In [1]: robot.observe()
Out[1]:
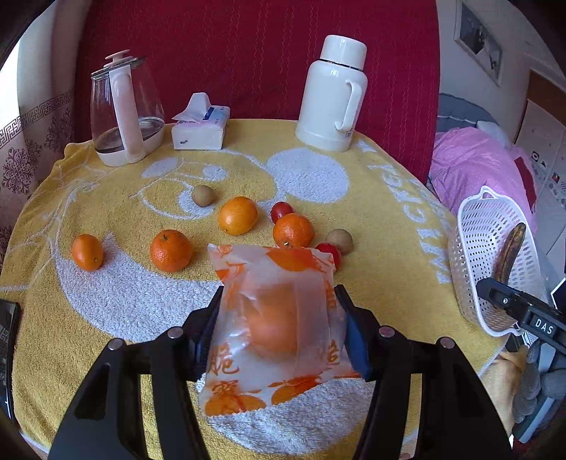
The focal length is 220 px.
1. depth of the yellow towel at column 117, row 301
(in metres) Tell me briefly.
Around 0.153 m.
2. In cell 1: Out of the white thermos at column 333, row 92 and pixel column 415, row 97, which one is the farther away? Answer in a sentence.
My answer is pixel column 415, row 97.
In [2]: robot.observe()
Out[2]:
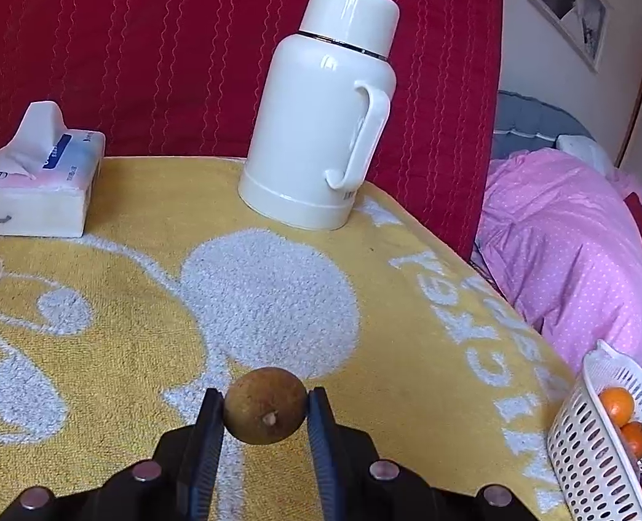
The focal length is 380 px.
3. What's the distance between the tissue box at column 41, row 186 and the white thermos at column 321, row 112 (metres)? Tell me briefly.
Roughly 0.236 m.
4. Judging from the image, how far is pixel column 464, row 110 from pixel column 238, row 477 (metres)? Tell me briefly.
roughly 1.119 m
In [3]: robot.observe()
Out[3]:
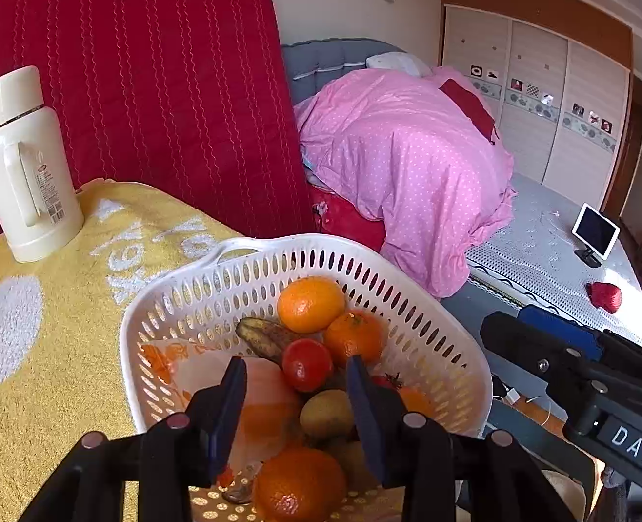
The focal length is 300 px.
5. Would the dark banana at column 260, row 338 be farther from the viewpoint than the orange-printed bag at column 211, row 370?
yep
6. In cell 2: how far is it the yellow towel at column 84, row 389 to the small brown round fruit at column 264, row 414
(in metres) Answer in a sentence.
It comes to 0.118 m.
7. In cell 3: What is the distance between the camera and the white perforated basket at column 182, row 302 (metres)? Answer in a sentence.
I'd estimate 0.167 m.
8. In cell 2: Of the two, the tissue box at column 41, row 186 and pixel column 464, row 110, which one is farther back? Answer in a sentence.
Pixel column 464, row 110 is farther.
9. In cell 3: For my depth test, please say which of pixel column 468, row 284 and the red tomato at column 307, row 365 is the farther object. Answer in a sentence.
Pixel column 468, row 284 is further away.
